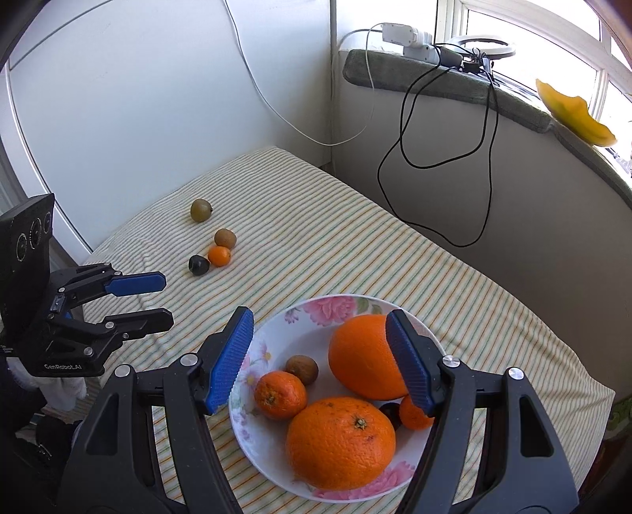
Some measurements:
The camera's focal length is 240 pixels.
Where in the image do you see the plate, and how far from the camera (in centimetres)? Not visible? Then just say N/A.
column 276, row 340, 19 cm
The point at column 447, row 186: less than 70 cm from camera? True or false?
true
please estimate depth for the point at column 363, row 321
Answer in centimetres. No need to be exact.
17
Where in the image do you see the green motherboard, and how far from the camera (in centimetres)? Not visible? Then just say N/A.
N/A
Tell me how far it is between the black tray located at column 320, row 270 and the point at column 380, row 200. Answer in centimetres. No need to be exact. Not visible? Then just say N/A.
N/A
